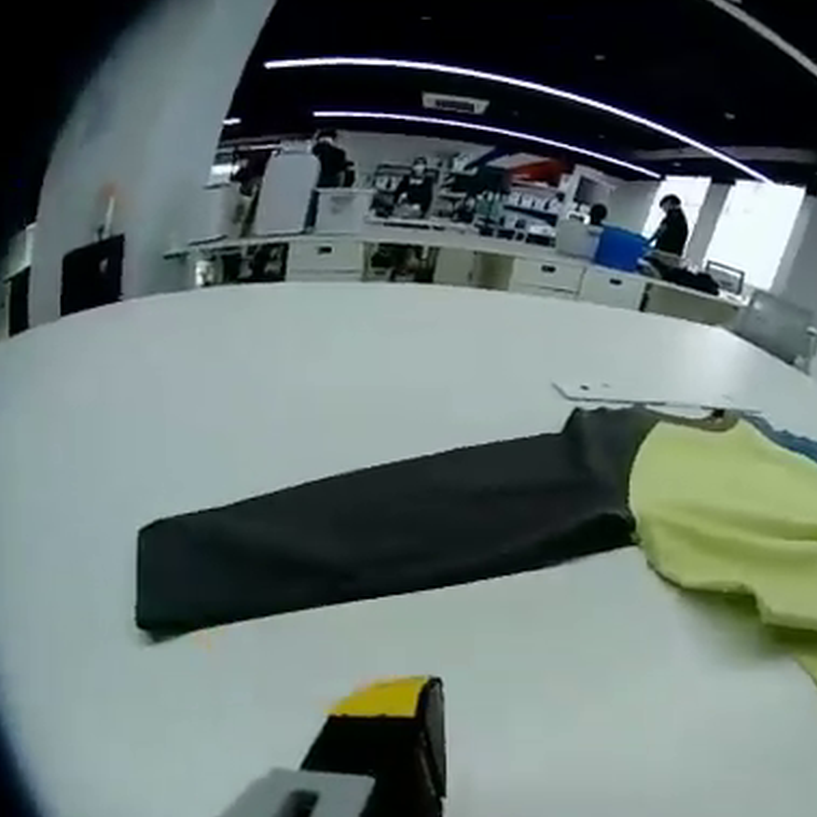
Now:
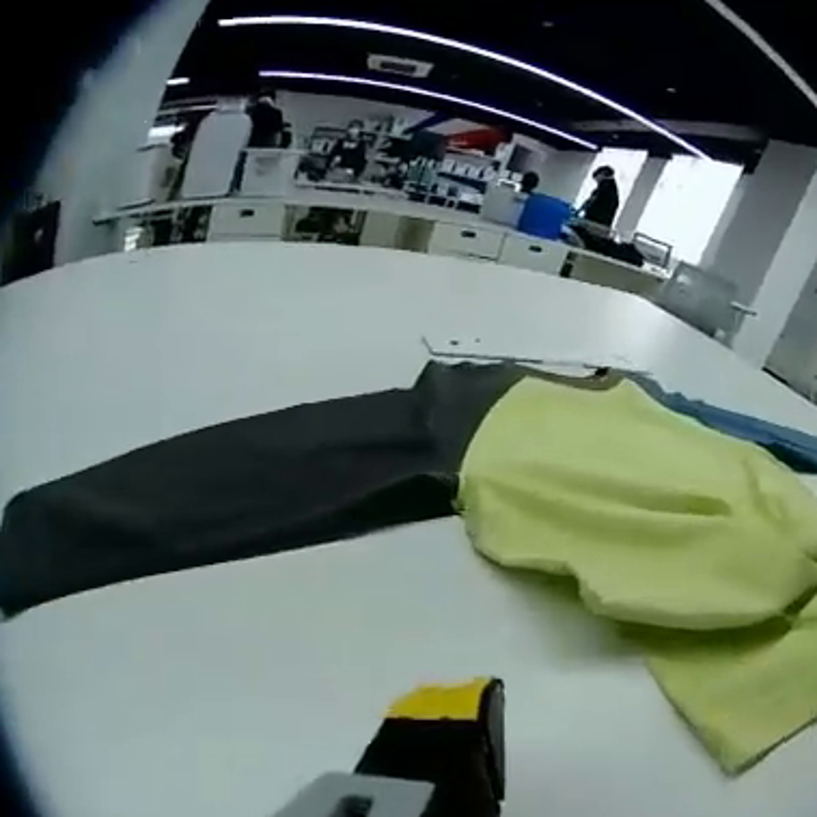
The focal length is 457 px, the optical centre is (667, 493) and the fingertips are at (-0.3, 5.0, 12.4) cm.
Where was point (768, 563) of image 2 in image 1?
out of view
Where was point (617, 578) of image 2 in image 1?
[775, 595]
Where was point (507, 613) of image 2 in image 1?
[693, 626]
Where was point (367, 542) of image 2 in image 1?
[559, 570]
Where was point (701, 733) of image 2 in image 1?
out of view
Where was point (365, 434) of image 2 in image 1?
[533, 476]
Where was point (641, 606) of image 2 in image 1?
[799, 616]
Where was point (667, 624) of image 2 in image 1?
out of view
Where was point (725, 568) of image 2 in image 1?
out of view
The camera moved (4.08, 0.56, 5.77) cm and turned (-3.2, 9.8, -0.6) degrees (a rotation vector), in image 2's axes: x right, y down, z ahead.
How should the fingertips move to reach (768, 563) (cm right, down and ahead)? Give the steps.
Same point in image 1: out of view, so can't triangulate
Depth ≈ 24.8 cm
Right of the camera ≈ 5.6 cm
Down from the camera ≈ 3.9 cm
From the fingertips = (right, down, depth) − fingertips = (5.6, 3.9, 24.8) − (-0.3, 5.0, 12.4) = (5.9, -1.1, 12.4) cm
Is that point where the fingertips would close? no
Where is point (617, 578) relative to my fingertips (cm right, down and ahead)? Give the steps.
Same point in image 1: (775, 595)
Lens distortion: small
Corrected for the turn = (775, 595) rotated by (3.2, -9.8, 0.6) degrees = (693, 567)
Parallax in x = 693 − 617 = 76 px
Pixels from centre = 693 − 667 = 26 px
Depth = (focal length × move right − pixels from centre × move ahead) / parallax = (457 × 4.08 − 26 × 5.77) / 76 = (1864.56 − 150.02) / 76 = 1714.54 / 76 = 22.6 cm
Right of the camera = (x − centre x) × depth / focal length = (617 − 667) × 22.6 / 457 = -2.5 cm
Down from the camera = (y − centre y) × depth / focal length = (578 − 493) × 22.6 / 457 = 4.2 cm
From the fingertips = (right, down, depth) − fingertips = (-2.5, 4.2, 22.6) − (-0.3, 5.0, 12.4) = (-2.2, -0.8, 10.2) cm
Is that point where the fingertips would close? no
